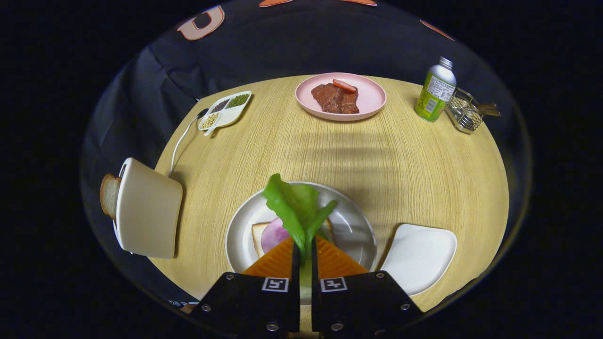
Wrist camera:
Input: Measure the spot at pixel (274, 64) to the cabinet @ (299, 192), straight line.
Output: I don't see any cabinet in this image.
Input: Estimate the true distance between the spot at pixel (200, 259) and the white plate @ (351, 221).
Output: They're about 0.295 meters apart.
